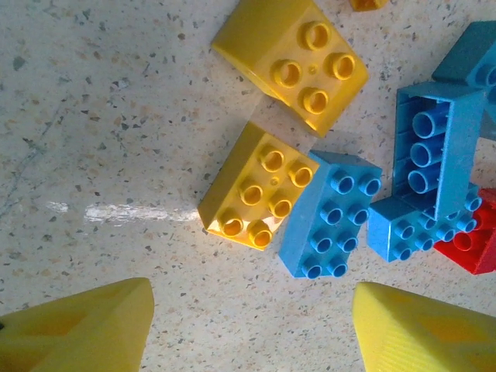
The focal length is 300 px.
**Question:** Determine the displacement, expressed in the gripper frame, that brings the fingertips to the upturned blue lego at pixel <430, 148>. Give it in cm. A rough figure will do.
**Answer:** 9 cm right, 2 cm up, 7 cm forward

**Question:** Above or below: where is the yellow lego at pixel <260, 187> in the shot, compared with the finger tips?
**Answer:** above

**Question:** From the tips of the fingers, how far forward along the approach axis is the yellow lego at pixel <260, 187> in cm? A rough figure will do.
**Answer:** about 4 cm

